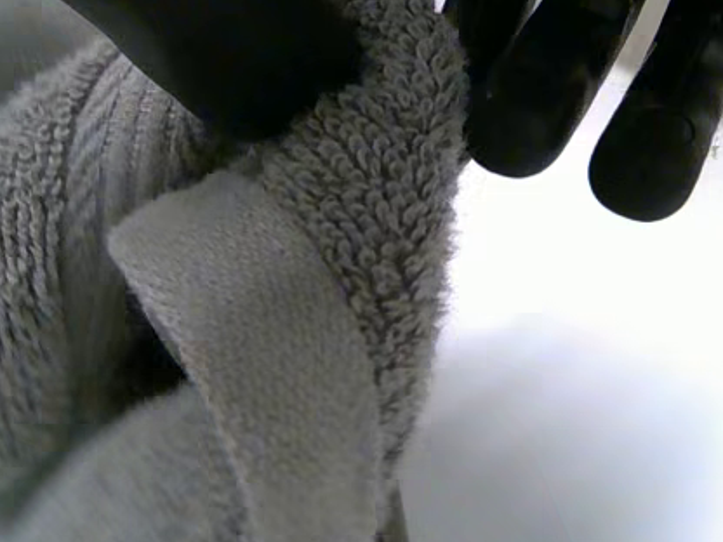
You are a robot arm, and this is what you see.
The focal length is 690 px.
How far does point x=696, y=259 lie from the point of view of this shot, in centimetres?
About 39.9 cm.
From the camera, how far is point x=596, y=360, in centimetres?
About 31.0 cm.
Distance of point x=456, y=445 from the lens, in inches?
About 10.3 in.
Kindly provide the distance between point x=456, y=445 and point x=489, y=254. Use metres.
About 0.128 m.
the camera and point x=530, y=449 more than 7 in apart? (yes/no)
Yes.
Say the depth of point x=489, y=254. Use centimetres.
About 36.0 cm.
